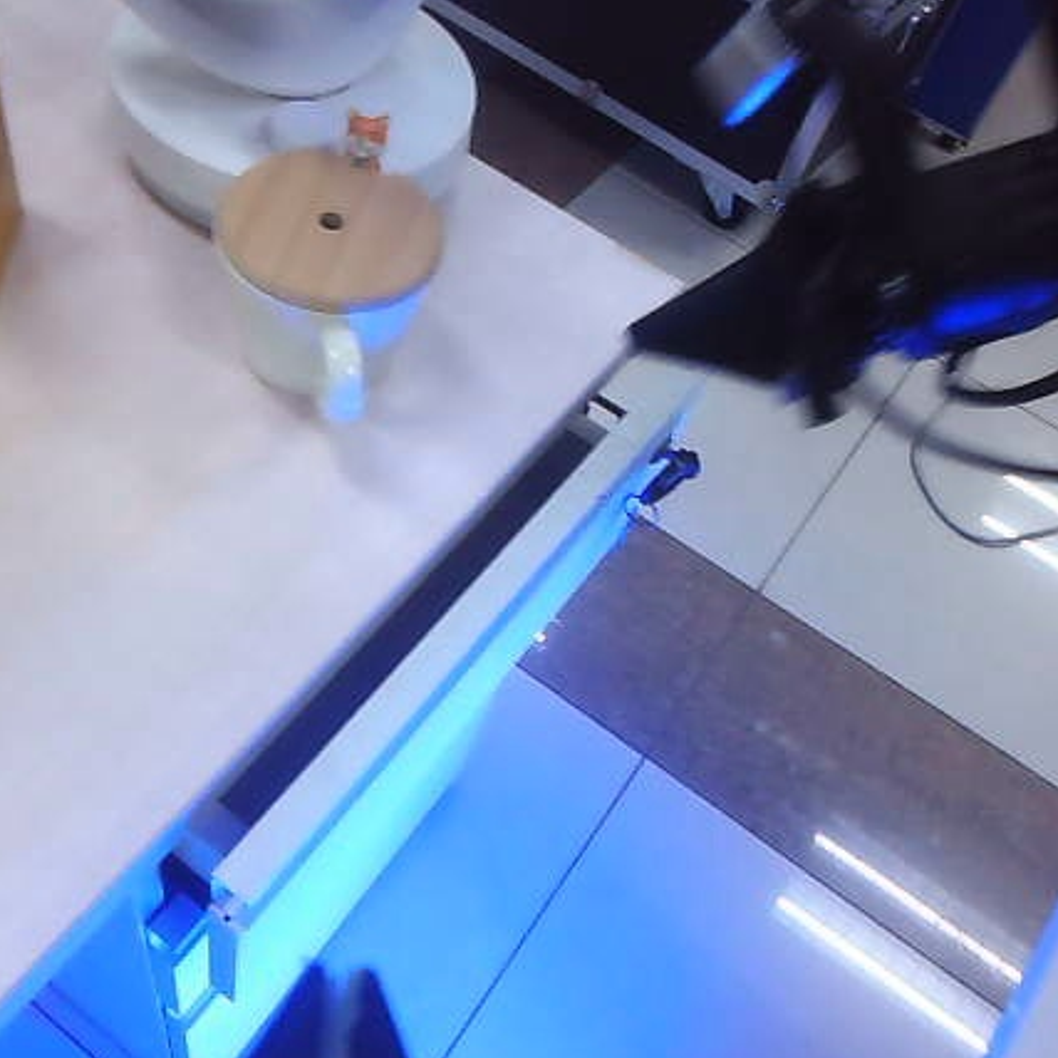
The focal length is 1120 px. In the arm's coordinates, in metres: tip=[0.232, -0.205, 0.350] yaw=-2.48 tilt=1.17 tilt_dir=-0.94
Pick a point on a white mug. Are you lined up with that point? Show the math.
White mug: pixel (325, 358)
Going straight down, the gripper lands: below the picture
Offset right in the picture ≈ -0.028 m
Offset up in the picture ≈ 0.336 m
Picture right, in the arm's axes = (cos(yaw), sin(yaw)) = (cos(-2.48), sin(-2.48)) = (-0.789, -0.614)
Picture up, in the arm's axes = (-sin(yaw), cos(yaw)) = (0.614, -0.789)
Move = offset right × picture right + offset up × picture up = -0.028 × (-0.789, -0.614) + 0.336 × (0.614, -0.789) = (0.228, -0.248) m
New position = tip + move = (0.232, -0.205) + (0.228, -0.248) = (0.460, -0.453) m
Distance to move = √(0.228² + (-0.248)²) = 0.337 m
Lined up (within 0.02 m)? 0.337 ≥ 0.02, so no
